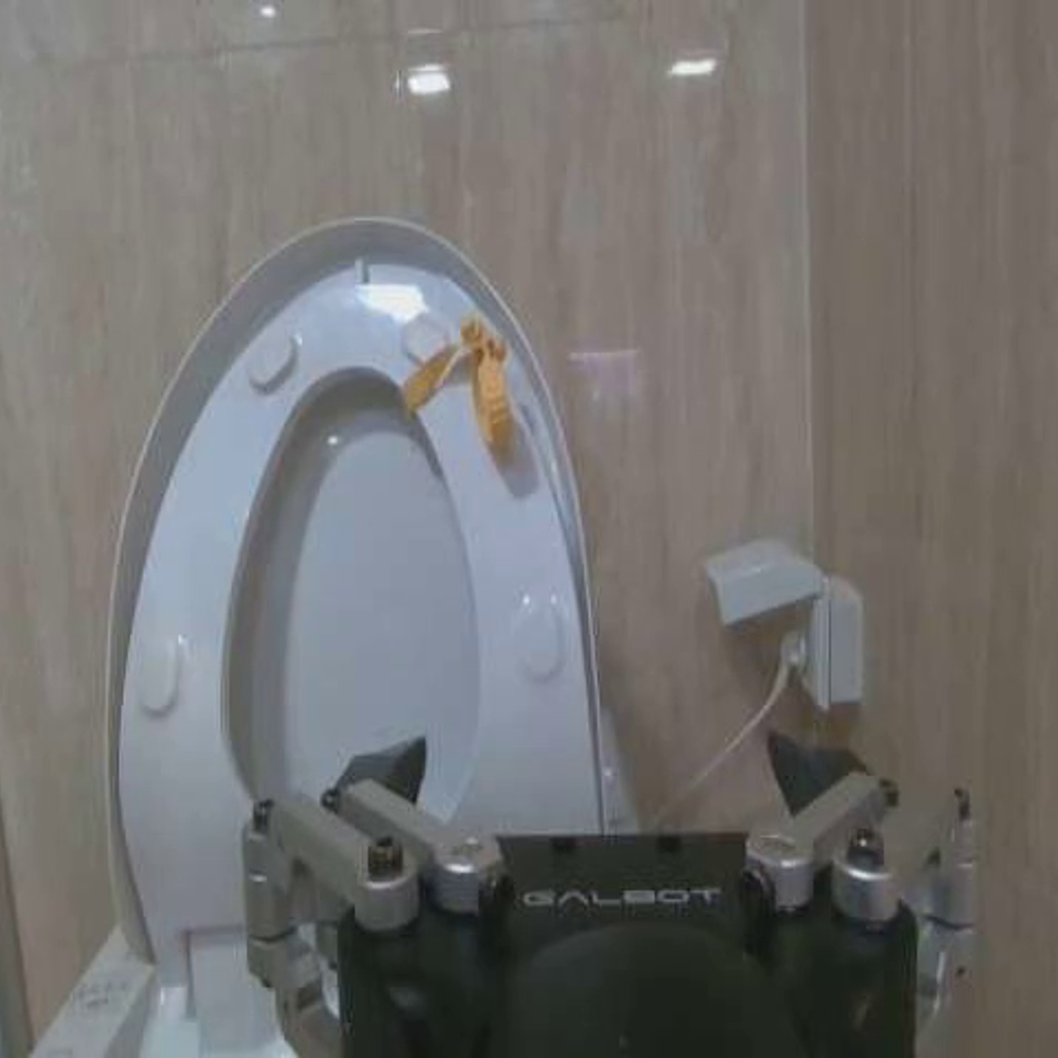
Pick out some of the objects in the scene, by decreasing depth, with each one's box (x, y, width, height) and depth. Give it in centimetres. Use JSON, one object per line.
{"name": "white electrical outlet", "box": [805, 577, 59, 135], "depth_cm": 77.5}
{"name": "white toilet", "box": [40, 220, 593, 836], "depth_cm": 62.4}
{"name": "yellow plastic clip", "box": [401, 317, 113, 141], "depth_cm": 57.3}

